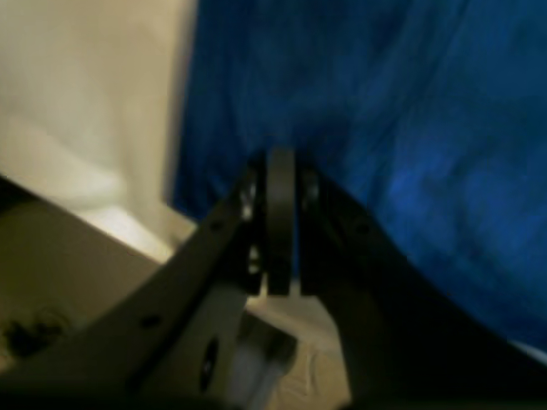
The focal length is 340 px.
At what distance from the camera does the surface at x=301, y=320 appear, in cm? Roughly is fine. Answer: 20
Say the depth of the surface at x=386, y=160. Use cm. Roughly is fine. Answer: 15
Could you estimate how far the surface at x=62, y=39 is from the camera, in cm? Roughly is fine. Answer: 20
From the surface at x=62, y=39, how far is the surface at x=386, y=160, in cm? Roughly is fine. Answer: 19
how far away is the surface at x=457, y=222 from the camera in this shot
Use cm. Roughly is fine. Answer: 15
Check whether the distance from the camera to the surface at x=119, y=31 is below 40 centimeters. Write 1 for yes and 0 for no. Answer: 1
